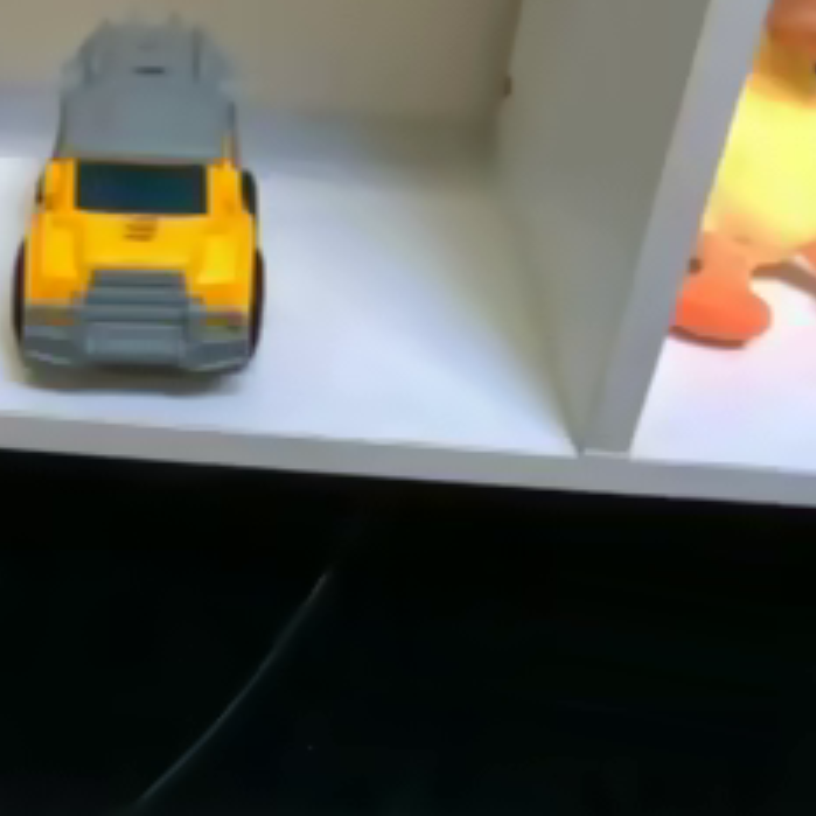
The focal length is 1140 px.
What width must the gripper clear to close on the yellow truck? Something like 5.3 centimeters.
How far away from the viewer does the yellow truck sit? Somewhere near 27.1 centimeters.
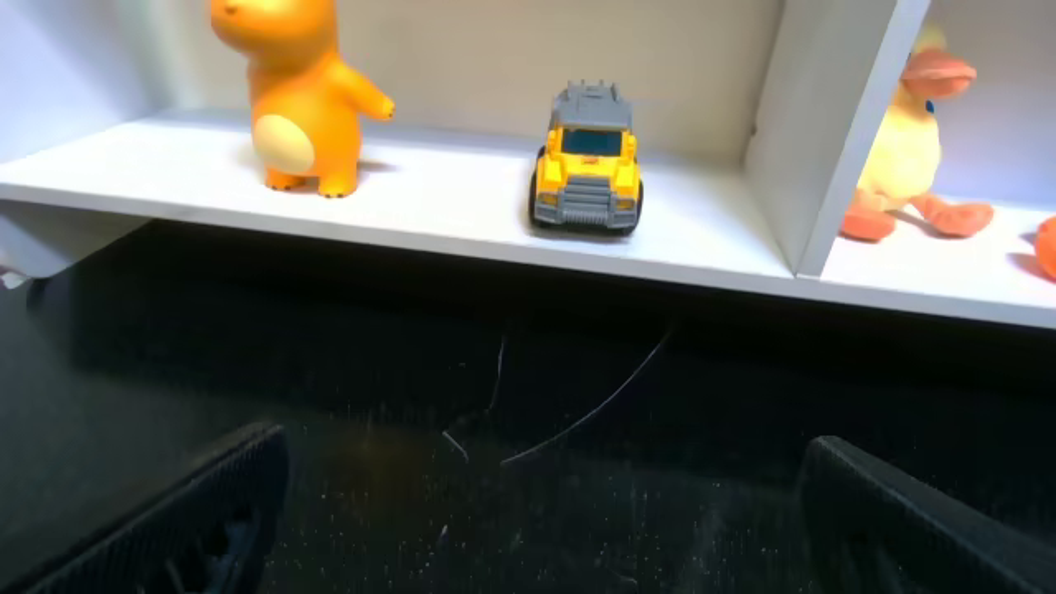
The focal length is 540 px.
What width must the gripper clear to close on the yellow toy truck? Something like 5.2 centimeters.
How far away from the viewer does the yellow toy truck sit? Somewhere near 28.4 centimeters.
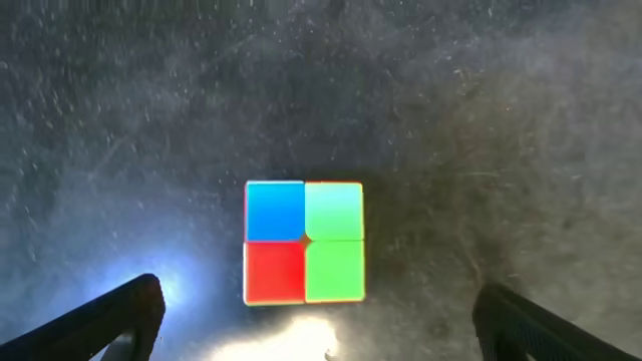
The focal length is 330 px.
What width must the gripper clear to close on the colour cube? Something like 4.8 centimeters.
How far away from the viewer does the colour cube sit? Somewhere near 13.3 centimeters.
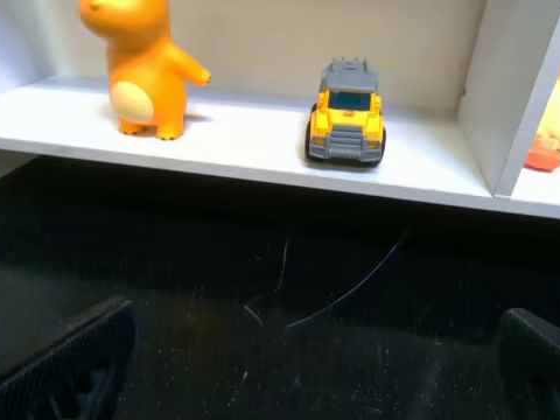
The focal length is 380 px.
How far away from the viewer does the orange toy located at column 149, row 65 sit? Somewhere near 30.9 centimeters.
